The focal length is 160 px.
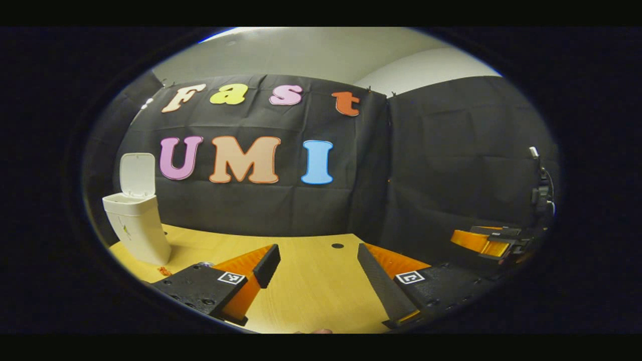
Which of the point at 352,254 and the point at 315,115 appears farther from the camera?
the point at 315,115

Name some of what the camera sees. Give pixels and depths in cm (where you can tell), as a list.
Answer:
- bin (138,228)
- worktop (311,291): 36.7 cm

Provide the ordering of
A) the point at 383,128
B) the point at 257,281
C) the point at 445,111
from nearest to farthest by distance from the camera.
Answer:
the point at 257,281 < the point at 445,111 < the point at 383,128

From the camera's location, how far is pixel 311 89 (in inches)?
31.59

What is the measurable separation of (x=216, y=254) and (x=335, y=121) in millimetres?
956

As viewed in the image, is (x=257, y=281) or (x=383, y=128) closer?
(x=257, y=281)

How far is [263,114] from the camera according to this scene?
71.9cm

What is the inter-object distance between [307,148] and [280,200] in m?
0.326

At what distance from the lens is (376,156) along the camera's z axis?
2.987 ft

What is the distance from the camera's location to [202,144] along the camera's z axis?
2.018 ft

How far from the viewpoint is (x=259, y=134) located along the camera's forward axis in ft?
2.342

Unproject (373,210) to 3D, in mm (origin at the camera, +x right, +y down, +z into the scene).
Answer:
(323, 193, 911)

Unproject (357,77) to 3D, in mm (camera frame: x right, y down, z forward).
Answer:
(592, -1911, 1949)

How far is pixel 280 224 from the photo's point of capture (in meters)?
0.756

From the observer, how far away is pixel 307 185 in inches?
31.12

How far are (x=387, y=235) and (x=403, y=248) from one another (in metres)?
0.151

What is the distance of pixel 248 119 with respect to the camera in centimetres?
69.6

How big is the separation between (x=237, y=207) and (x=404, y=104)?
1.254m
